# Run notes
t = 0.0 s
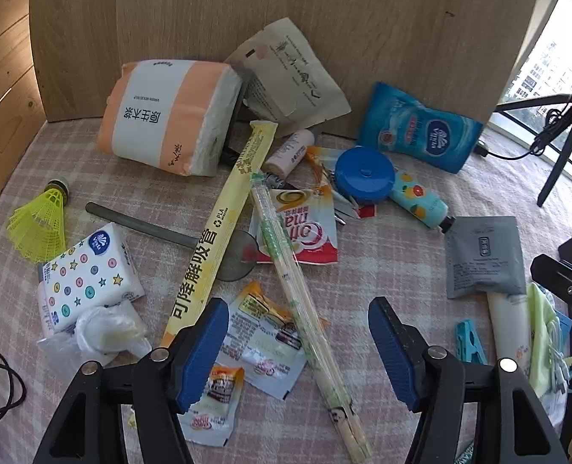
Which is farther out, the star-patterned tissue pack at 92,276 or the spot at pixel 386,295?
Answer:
the spot at pixel 386,295
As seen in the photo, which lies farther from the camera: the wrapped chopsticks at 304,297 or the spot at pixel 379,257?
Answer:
the spot at pixel 379,257
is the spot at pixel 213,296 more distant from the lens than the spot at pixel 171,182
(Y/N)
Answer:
N
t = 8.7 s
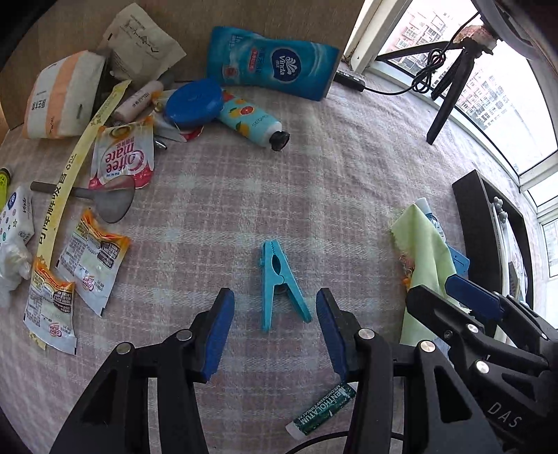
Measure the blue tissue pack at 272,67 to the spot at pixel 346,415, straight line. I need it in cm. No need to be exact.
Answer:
30 cm
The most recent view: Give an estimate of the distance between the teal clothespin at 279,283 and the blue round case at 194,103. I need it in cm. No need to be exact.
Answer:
15 cm
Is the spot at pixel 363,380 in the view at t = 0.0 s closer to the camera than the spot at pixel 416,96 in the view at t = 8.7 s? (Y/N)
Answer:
Y
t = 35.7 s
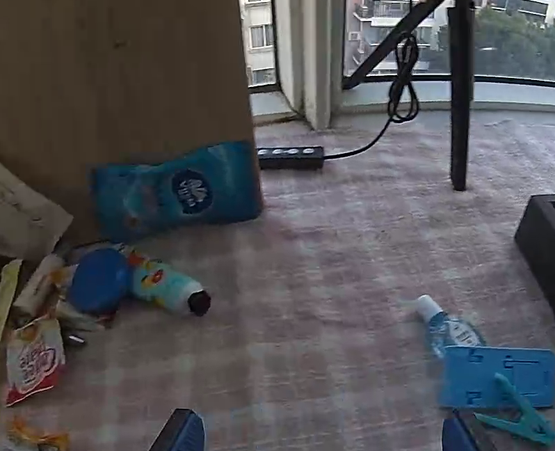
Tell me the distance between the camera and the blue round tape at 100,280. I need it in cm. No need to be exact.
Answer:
28 cm
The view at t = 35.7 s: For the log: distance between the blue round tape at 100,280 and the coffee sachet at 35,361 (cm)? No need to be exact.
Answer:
8 cm
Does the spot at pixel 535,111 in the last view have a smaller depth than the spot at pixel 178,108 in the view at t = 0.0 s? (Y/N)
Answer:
N
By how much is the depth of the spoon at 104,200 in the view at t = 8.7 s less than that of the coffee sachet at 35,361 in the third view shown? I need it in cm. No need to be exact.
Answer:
13 cm
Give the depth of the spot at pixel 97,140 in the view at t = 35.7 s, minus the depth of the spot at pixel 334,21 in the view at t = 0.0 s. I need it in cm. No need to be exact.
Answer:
14 cm
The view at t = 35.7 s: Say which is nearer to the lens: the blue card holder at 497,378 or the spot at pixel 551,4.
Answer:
the blue card holder at 497,378
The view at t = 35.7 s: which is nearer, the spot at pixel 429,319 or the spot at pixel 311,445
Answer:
the spot at pixel 311,445
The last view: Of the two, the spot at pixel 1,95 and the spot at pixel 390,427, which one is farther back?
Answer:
the spot at pixel 1,95
